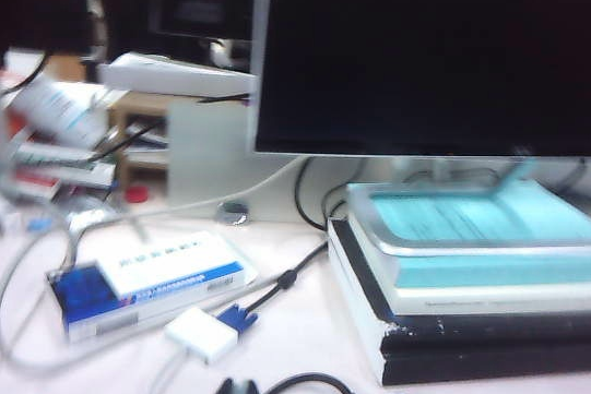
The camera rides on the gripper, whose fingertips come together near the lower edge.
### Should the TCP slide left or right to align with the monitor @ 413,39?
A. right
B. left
A.

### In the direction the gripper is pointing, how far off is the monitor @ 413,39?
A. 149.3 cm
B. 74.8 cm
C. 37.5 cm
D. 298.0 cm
C.

